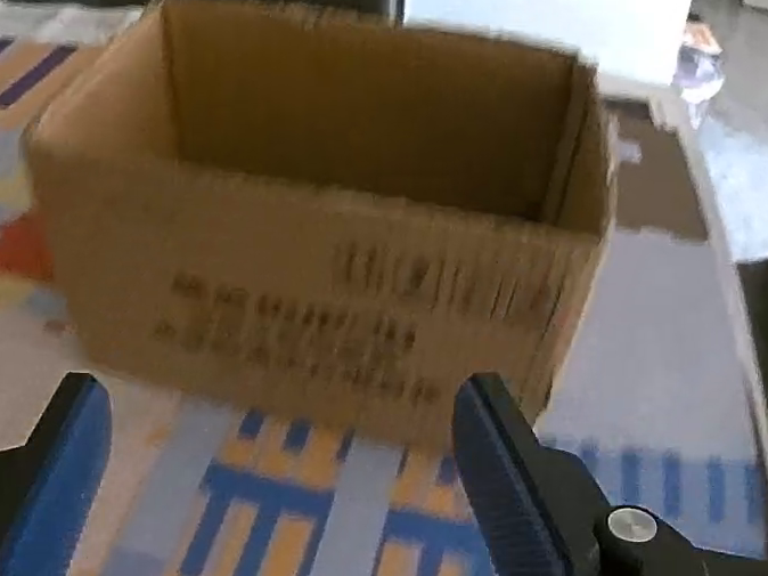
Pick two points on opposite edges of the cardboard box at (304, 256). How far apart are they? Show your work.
Physical span ~ 20.0 cm
Opposite edges: (276, 412), (349, 14)
Apparent span = sqrt((349 - 276)**2 + (412 - 14)**2) = 405 px
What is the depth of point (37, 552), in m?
0.08
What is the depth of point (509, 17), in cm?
136.7
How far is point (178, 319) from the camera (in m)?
0.30
